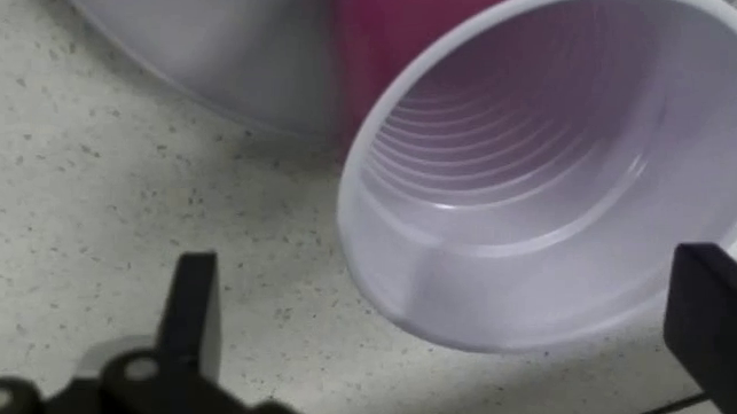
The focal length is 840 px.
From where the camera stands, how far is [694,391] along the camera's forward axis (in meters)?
0.425

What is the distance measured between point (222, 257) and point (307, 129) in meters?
0.068

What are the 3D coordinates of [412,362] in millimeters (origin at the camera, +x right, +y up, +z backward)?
(18, -69, -375)

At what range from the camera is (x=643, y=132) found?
0.210 metres

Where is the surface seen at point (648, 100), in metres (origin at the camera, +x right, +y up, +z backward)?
(0.066, 0.026, -0.206)

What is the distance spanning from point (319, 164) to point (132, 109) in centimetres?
7.0

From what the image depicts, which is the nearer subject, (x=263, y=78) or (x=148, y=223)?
(x=263, y=78)

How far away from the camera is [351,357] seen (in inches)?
14.38

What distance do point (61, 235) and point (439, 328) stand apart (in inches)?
6.46

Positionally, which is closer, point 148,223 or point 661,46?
point 661,46

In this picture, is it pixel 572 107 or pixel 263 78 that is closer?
pixel 572 107

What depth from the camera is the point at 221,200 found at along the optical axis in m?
0.304

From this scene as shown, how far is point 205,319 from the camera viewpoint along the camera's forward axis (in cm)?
12.9

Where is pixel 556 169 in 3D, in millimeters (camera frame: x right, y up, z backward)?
(50, 10, -229)

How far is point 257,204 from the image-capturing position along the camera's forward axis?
309 millimetres

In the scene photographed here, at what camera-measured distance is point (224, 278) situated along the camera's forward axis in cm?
32.6

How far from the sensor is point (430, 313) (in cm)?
20.1

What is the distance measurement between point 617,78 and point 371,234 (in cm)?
7.4

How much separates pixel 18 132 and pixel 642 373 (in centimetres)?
30.0

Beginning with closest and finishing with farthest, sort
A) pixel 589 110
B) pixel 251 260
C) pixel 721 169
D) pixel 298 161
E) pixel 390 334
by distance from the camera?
pixel 721 169
pixel 589 110
pixel 298 161
pixel 251 260
pixel 390 334

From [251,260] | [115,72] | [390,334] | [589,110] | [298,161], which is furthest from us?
[390,334]

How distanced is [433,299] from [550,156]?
56 mm

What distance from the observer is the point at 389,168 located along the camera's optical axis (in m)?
0.228
